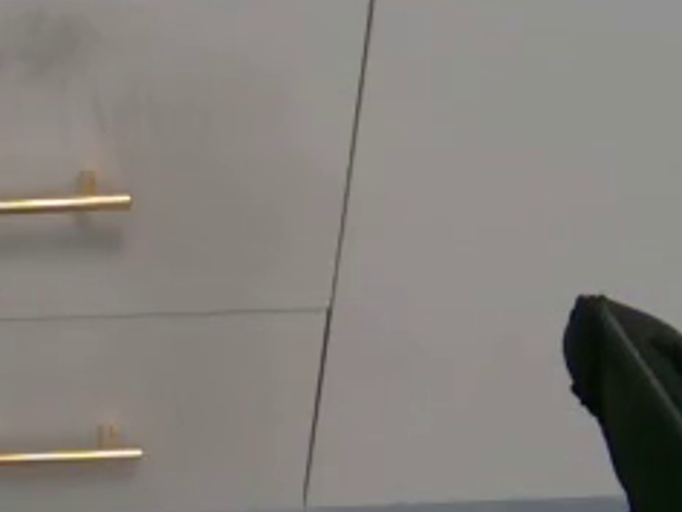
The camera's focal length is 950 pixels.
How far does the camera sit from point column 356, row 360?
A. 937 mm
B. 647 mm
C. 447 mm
B
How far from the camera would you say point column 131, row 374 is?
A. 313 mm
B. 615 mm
B
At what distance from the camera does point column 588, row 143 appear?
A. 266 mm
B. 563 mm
B
